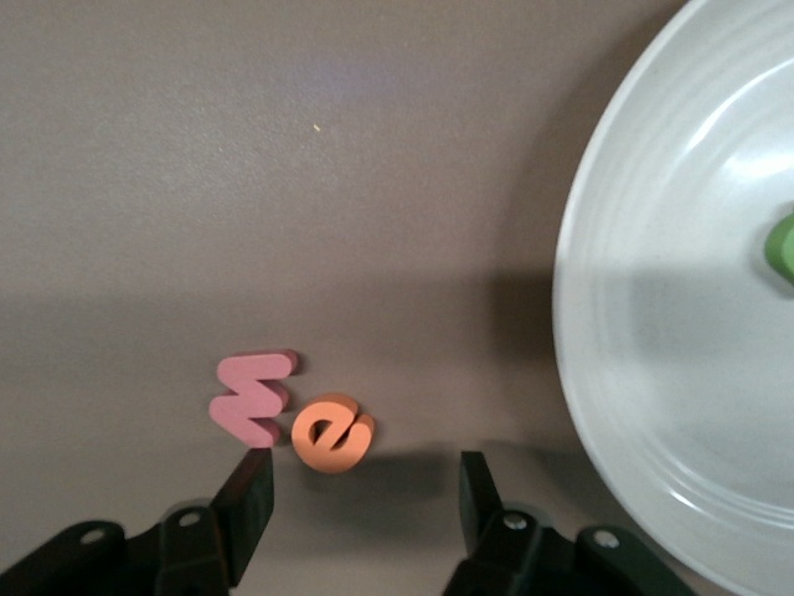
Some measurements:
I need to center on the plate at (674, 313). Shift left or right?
Right.
